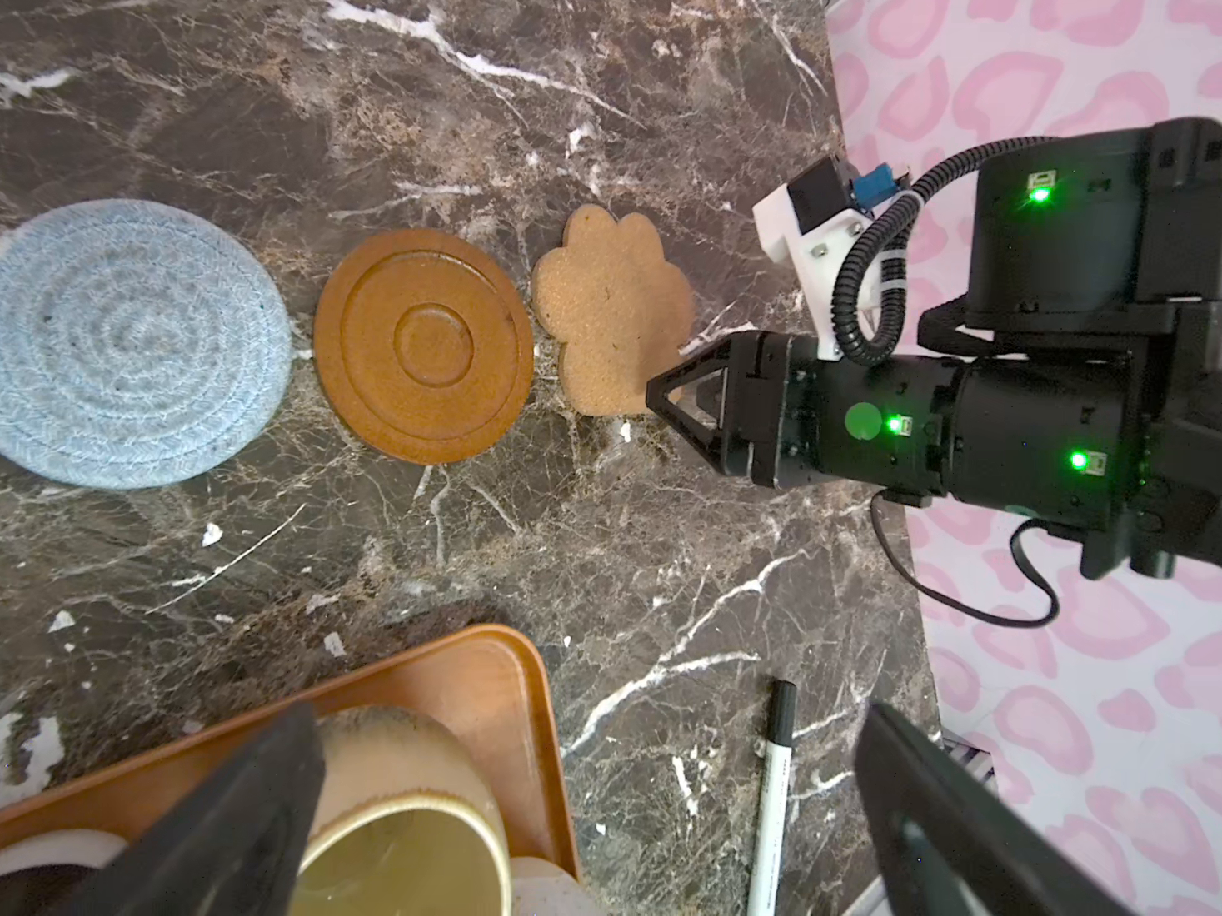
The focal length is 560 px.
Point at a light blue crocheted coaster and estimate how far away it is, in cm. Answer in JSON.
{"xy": [118, 355], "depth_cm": 21.6}
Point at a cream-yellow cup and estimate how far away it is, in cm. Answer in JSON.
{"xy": [407, 848], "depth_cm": 25.0}
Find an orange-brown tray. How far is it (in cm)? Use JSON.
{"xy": [474, 678], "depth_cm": 28.0}
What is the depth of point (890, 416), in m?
0.233
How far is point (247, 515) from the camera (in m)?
0.240
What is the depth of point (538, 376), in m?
0.319
